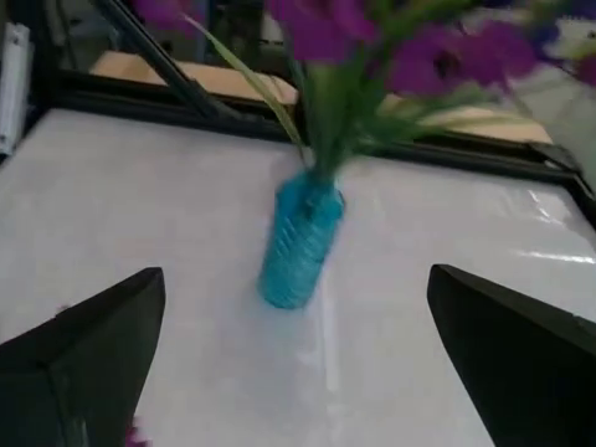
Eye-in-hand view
(1) With respect to the gripper, is the teal vase at (301, 242) located on the left or on the right?
[A] left [B] right
Solution: [B]
(2) How far is the teal vase at (301, 242) from me, looking through this camera?
[A] 131 centimetres [B] 31 centimetres [C] 15 centimetres [D] 64 centimetres
Solution: [B]
